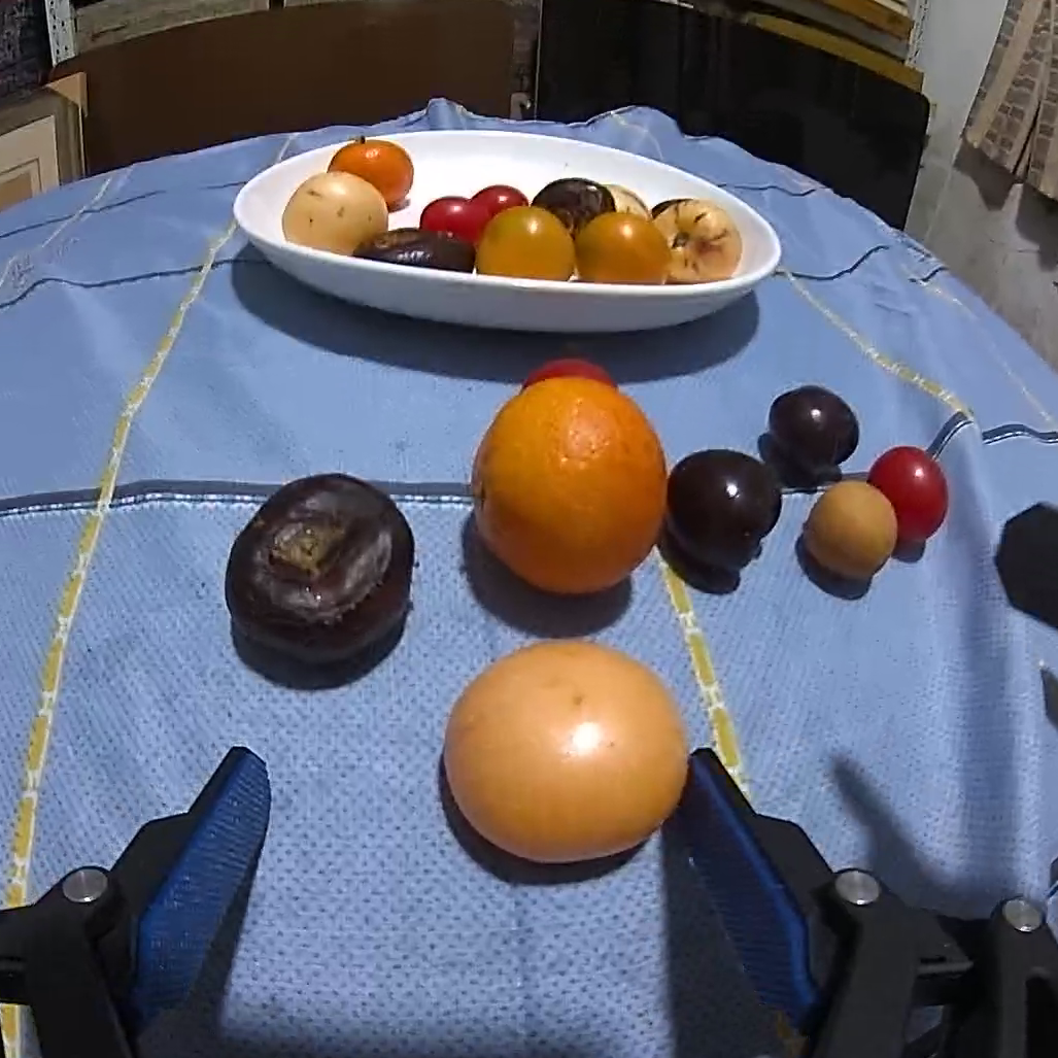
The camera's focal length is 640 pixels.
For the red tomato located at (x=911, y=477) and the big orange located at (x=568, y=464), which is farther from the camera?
the red tomato
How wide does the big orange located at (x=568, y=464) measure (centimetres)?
That'd be about 4.1 centimetres.
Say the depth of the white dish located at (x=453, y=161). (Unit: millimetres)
Around 319 millimetres.
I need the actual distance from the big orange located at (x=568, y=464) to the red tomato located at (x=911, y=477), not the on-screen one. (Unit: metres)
0.120 metres or so.
